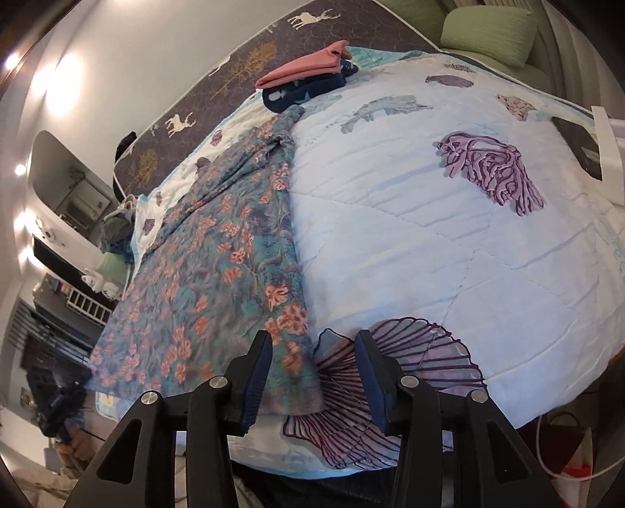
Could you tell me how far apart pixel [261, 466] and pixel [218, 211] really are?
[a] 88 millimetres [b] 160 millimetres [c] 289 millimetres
c
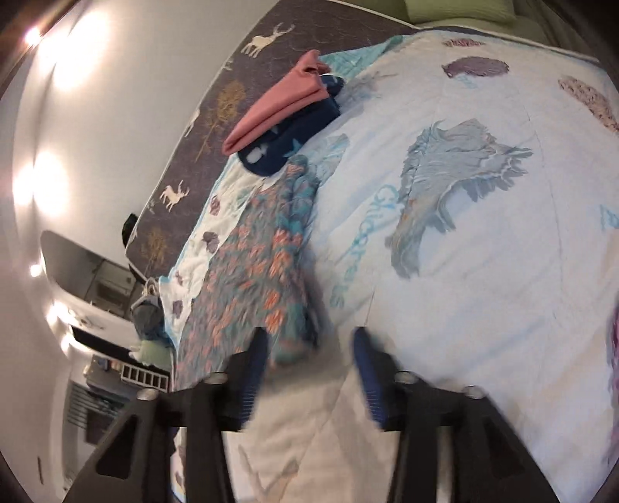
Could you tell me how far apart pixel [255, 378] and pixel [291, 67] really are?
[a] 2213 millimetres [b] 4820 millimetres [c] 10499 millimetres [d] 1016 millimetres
d
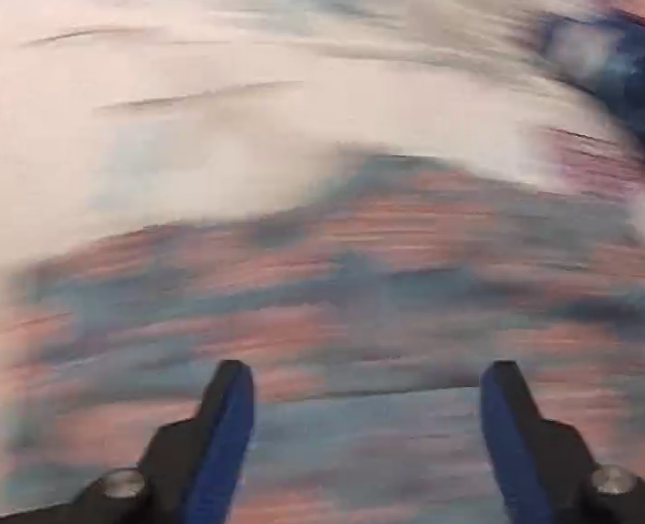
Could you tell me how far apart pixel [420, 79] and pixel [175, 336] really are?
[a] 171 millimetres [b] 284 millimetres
b
